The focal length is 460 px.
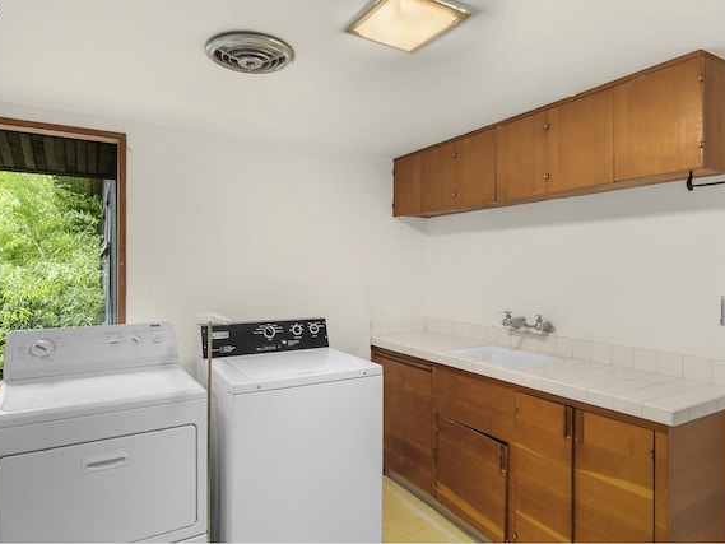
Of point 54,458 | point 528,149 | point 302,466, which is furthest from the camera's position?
point 528,149

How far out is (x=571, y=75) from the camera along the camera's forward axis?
2055 mm

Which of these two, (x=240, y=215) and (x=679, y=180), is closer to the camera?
(x=679, y=180)

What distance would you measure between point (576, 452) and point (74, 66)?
2693 millimetres

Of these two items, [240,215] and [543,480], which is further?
[240,215]

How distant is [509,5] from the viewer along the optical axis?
151 cm

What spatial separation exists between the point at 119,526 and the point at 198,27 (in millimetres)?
1836

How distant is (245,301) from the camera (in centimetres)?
296

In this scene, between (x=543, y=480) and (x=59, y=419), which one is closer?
(x=59, y=419)

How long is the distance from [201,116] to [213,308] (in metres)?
1.13

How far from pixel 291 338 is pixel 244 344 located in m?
0.30

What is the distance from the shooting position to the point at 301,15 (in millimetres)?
1540

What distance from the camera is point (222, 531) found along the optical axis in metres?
2.03

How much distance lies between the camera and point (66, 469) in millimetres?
1626

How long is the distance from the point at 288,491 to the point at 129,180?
1.88 meters

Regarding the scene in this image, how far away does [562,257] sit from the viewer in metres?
2.74

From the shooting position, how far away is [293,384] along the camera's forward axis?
2087mm

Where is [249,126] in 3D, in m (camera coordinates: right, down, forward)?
(-0.67, -0.86, 2.72)

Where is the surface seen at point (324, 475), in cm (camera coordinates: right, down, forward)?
(-18, 94, 213)

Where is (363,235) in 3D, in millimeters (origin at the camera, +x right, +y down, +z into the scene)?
(7, -274, 3441)

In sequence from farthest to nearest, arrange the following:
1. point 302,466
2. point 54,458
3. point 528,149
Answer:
point 528,149, point 302,466, point 54,458

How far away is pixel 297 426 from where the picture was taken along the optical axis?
6.82 feet

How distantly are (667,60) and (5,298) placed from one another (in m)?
3.29
